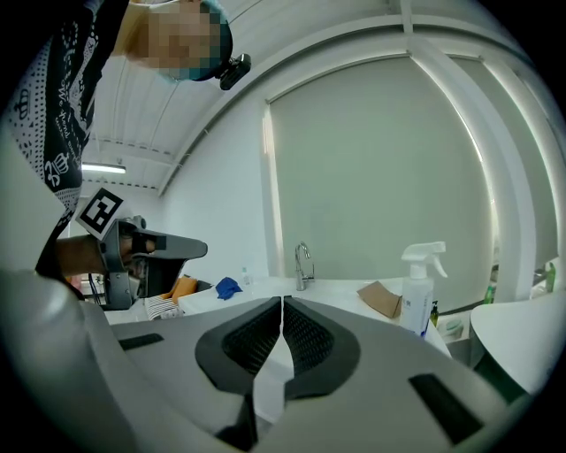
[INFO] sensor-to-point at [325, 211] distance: 85.4 cm
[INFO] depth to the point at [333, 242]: 82.0 cm
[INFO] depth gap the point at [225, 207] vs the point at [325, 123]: 34.8 cm
